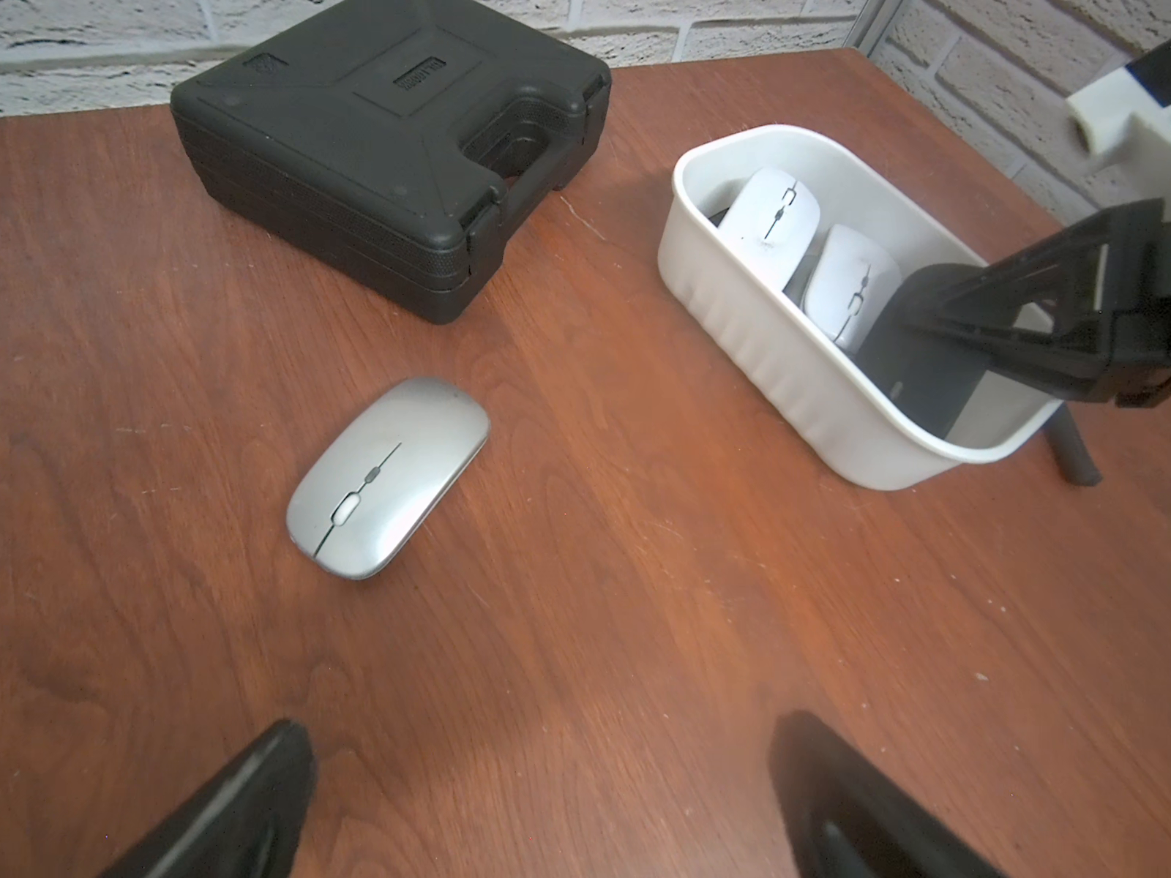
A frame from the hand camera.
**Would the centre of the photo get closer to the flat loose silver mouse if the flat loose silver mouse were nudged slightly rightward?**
yes

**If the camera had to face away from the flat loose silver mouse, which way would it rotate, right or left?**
right

